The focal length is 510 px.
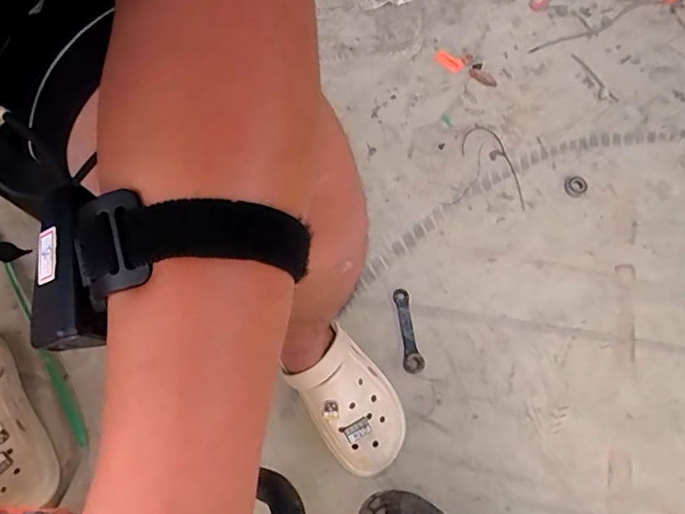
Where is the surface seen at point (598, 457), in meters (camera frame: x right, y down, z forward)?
(0.353, 0.279, 0.745)

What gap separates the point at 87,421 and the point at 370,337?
16.94 inches

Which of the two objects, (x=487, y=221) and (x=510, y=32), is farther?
(x=510, y=32)

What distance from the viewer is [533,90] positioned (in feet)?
2.934

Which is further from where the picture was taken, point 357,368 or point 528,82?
point 528,82

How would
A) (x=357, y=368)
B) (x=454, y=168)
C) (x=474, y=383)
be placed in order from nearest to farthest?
(x=357, y=368), (x=474, y=383), (x=454, y=168)

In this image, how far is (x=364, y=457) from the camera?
26.15 inches

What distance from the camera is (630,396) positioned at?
0.779 meters

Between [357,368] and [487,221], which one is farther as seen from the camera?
[487,221]

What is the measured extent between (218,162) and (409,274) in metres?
0.645

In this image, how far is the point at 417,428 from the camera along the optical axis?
736mm

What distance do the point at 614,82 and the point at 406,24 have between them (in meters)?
0.366

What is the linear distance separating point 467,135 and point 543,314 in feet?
1.032

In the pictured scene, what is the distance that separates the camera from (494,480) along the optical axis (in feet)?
2.375

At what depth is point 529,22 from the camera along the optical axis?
3.083 feet

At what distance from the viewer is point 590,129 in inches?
34.92

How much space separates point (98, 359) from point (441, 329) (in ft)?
1.681

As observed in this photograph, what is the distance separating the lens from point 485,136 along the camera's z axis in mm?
873

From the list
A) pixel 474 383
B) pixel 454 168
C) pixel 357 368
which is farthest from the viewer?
pixel 454 168

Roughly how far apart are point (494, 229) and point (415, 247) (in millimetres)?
130

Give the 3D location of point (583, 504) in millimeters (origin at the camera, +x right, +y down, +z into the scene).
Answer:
(323, 335, 723)

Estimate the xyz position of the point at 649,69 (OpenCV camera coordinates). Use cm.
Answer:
(51.5, -31.7, 90.1)

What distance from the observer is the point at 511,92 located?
90.1 centimetres
